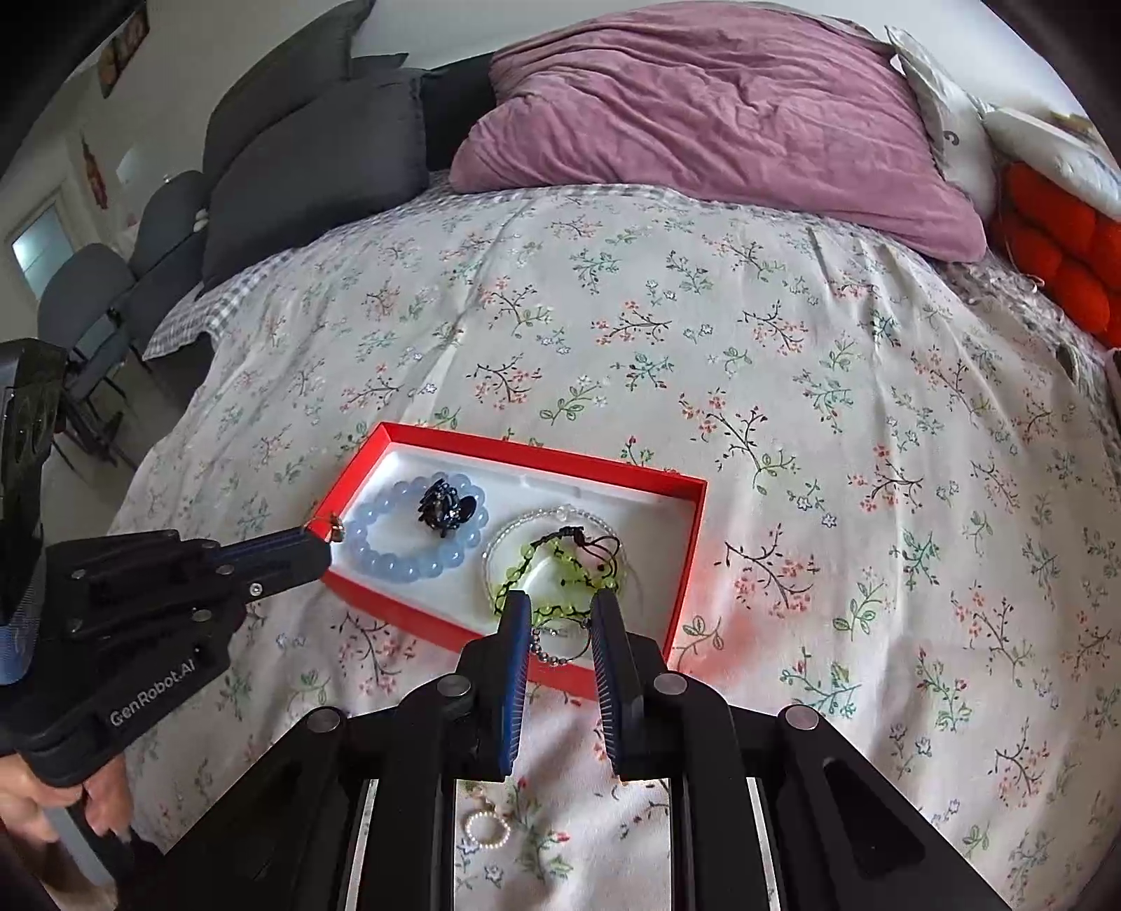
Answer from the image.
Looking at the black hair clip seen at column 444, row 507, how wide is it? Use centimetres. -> Approximately 2.4 cm.
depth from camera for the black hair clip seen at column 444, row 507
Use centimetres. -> Close to 19.1 cm.
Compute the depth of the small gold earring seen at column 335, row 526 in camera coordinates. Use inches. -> That's 7.8 in.
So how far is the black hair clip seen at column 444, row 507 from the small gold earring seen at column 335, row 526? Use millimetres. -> Straight line: 62 mm.
